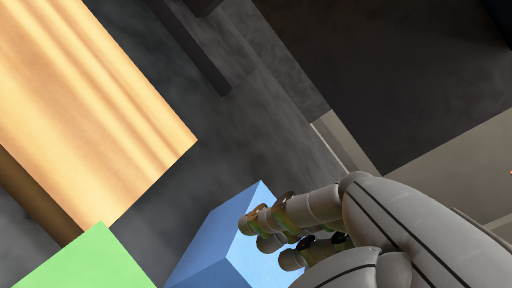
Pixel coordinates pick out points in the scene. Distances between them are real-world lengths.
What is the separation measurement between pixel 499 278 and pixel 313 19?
59.4cm

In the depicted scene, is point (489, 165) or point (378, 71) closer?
point (378, 71)

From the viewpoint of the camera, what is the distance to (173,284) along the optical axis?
1.008ft

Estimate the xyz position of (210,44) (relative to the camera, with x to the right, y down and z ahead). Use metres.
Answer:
(-0.081, -0.178, 0.641)

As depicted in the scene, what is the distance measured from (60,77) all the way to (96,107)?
3.8 centimetres

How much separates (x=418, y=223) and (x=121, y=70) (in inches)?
14.72

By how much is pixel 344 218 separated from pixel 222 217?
0.923 feet

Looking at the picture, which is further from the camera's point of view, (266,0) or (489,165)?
(489,165)

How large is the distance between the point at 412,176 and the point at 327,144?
111.4 cm

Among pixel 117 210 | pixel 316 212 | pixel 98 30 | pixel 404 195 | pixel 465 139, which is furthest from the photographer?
pixel 465 139

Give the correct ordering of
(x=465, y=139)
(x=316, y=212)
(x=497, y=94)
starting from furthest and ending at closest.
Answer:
(x=465, y=139)
(x=497, y=94)
(x=316, y=212)

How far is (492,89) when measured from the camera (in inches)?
22.95

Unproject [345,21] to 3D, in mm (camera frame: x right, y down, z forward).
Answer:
(148, -203, 594)

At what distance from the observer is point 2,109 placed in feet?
0.840

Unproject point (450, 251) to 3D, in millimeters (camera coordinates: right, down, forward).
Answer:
(37, 21, 69)

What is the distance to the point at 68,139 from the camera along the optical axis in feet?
0.942

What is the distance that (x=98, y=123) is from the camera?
0.322 m

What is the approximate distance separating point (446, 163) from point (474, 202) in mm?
616

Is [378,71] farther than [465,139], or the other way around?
[465,139]

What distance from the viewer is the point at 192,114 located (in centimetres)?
52.0

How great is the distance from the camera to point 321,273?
3.13 inches

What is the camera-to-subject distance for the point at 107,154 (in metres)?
0.311

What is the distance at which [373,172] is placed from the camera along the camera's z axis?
4.411 metres
